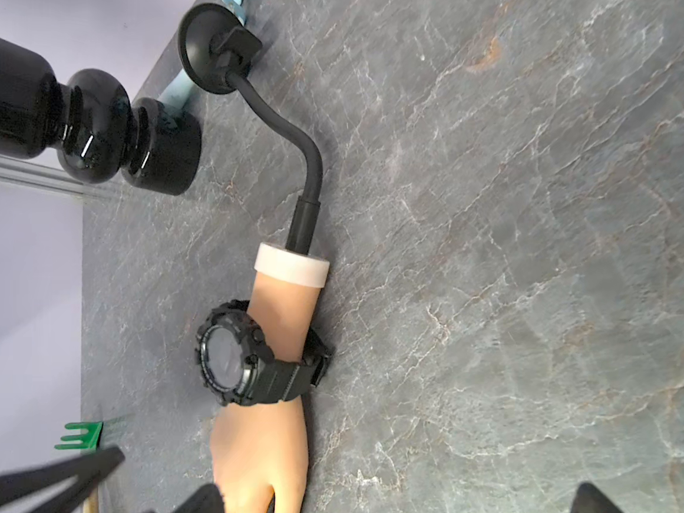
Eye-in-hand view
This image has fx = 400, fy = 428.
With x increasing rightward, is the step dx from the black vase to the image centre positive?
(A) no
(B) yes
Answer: B
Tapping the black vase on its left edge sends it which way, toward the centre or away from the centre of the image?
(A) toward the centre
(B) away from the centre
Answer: A
